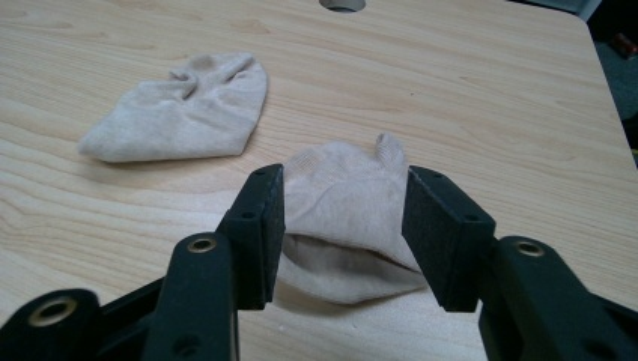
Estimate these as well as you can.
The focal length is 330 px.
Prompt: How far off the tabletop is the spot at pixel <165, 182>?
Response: 0.0cm.

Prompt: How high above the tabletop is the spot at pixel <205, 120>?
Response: 1.5cm.

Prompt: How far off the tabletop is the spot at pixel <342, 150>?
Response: 1.5cm.

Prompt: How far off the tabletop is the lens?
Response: 15.6cm.

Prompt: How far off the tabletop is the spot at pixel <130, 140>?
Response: 2.1cm.

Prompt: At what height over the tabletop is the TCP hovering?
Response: 6.3cm.

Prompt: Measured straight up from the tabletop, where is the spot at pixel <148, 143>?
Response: 1.9cm.

